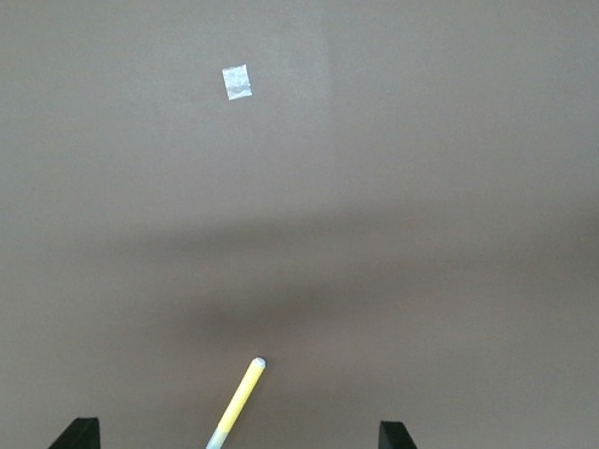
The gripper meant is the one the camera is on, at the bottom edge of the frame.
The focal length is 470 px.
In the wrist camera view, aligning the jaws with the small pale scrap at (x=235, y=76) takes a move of 1.0 inches left and 8.2 inches up.
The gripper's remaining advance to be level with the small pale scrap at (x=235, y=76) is 12.5 inches.
